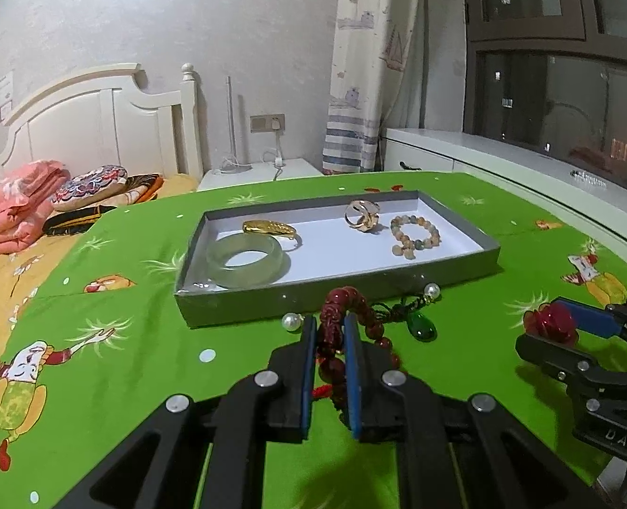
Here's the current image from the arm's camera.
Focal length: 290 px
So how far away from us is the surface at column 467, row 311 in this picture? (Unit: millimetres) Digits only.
214

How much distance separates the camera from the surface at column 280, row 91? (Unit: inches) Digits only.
50.2

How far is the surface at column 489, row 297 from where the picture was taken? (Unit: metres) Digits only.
0.226

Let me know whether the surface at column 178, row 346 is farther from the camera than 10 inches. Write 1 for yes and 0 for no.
0

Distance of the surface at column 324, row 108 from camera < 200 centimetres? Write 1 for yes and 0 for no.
1

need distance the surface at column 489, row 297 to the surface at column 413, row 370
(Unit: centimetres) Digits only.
11.4

